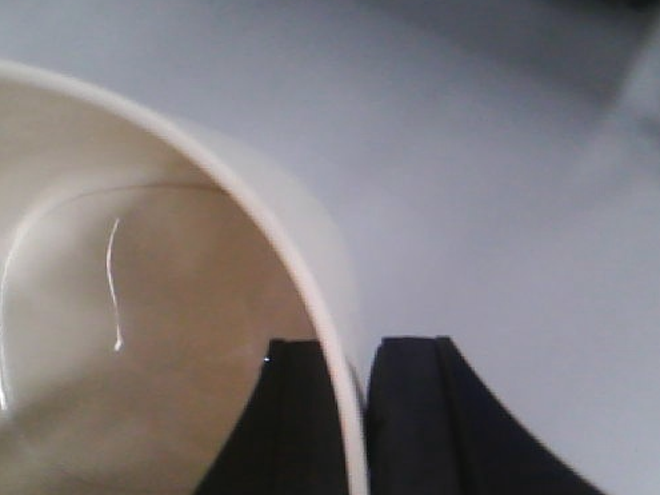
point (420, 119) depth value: 4.4 feet
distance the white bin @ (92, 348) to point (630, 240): 3.7 feet
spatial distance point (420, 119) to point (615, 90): 1.4 feet
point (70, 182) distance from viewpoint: 0.6 feet
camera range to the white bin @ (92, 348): 0.7 feet
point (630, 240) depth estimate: 3.8 feet
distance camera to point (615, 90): 4.4 feet
